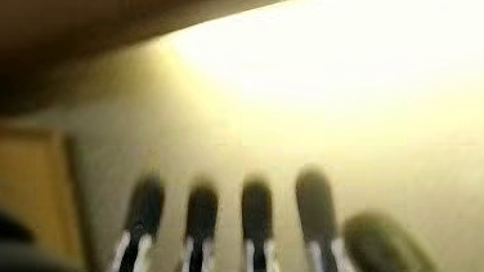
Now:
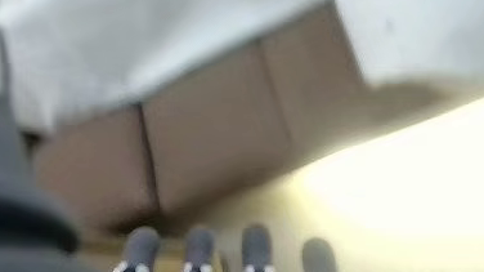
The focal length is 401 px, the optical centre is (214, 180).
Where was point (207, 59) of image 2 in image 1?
out of view
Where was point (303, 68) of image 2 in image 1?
out of view
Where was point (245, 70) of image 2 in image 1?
out of view
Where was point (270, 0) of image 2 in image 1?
out of view
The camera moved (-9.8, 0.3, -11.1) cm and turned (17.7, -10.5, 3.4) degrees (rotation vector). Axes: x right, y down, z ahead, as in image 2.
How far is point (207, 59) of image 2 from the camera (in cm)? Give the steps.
In image 1: out of view, so can't triangulate
Estimated depth ≈ 48.0 cm
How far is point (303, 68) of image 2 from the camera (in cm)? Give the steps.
In image 1: out of view, so can't triangulate
Estimated depth ≈ 43.0 cm
